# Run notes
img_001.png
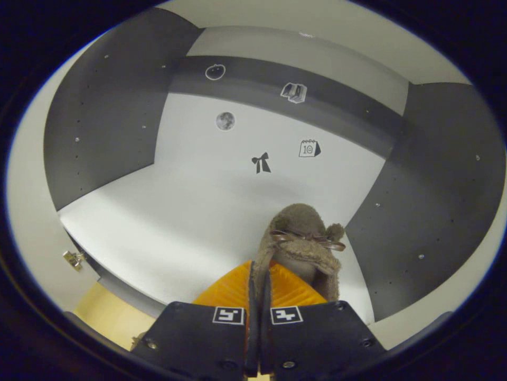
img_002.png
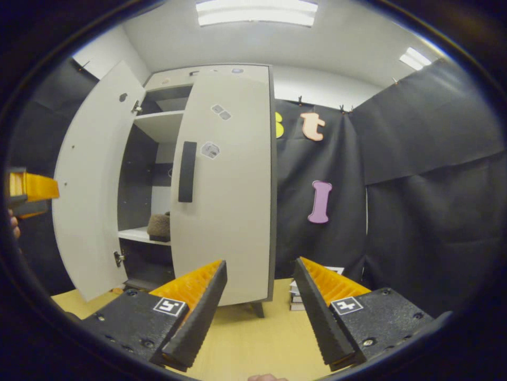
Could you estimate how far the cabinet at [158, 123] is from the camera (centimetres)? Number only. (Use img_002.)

52.0

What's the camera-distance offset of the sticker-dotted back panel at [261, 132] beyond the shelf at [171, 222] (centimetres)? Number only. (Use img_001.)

6.7

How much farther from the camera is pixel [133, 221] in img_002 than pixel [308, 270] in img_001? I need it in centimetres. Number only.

37.7

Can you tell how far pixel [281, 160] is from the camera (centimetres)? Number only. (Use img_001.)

31.0

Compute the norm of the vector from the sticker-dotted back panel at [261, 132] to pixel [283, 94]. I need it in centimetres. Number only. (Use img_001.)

9.1

